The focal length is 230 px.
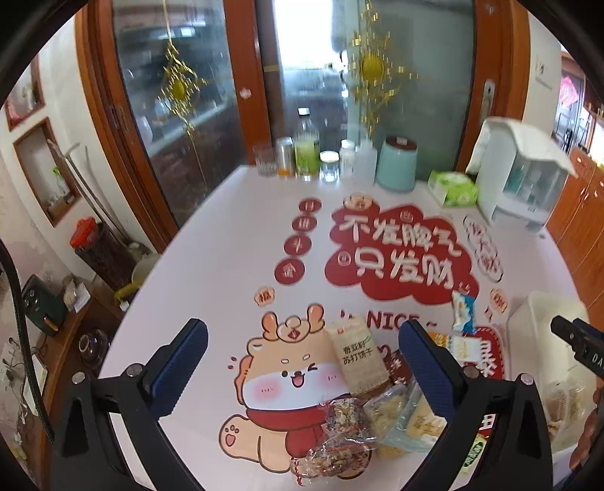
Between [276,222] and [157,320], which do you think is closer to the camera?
[157,320]

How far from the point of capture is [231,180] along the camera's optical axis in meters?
0.653

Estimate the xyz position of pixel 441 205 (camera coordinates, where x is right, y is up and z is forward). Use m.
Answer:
(0.367, 0.131, 0.513)

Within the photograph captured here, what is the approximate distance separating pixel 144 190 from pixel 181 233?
70.8 cm

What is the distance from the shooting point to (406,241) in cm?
44.3

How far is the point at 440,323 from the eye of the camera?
0.318 m

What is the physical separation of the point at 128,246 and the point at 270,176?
1170mm

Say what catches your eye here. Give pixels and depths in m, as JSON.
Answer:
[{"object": "bottles", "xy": [307, 151], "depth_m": 0.554}, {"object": "desk", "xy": [234, 242], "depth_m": 0.471}]

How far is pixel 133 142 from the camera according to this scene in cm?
73.7

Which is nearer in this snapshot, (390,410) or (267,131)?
(390,410)

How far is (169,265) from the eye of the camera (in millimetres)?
439

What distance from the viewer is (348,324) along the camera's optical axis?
323mm

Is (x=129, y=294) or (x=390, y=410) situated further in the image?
(x=129, y=294)

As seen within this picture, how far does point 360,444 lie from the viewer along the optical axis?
0.645 ft

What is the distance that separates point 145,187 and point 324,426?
46.53 inches

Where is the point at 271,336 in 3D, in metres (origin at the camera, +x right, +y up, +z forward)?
(-0.043, -0.121, 0.332)

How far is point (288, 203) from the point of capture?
0.549 metres

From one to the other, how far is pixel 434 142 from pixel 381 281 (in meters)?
0.474
